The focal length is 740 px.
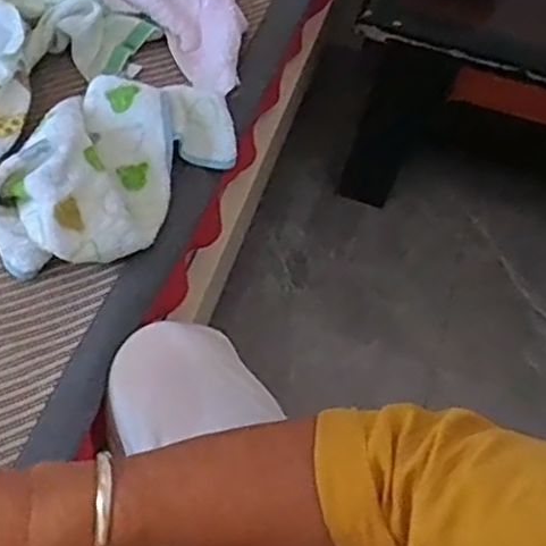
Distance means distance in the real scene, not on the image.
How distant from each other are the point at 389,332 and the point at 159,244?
1.964 ft

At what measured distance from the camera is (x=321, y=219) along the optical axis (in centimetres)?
130.4

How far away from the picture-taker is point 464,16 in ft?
3.096

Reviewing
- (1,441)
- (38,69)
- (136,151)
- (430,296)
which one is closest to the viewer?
(1,441)

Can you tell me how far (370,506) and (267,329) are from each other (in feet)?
2.610

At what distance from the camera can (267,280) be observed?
1160mm

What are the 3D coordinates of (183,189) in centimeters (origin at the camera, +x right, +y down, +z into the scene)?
(-8.4, -7.8, 67.5)

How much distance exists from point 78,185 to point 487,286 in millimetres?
753

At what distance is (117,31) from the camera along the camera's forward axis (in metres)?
0.751

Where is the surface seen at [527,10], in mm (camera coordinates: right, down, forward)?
(298, -311, 900)

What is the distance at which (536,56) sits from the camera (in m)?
0.914

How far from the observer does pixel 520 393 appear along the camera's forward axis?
1169mm

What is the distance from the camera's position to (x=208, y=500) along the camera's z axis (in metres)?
0.377

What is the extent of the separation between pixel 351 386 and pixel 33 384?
691mm

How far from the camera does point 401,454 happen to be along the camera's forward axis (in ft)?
1.251

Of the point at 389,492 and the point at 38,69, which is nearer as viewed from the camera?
the point at 389,492

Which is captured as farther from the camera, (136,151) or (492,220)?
(492,220)

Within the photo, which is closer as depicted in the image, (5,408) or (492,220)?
(5,408)

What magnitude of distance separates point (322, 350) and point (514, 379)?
0.285m

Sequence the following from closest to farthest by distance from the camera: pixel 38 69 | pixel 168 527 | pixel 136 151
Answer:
pixel 168 527 → pixel 136 151 → pixel 38 69

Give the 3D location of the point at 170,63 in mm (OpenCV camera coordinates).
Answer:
(-109, -223, 766)

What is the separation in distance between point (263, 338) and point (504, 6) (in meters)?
0.573

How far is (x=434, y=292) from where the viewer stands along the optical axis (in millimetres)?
1150
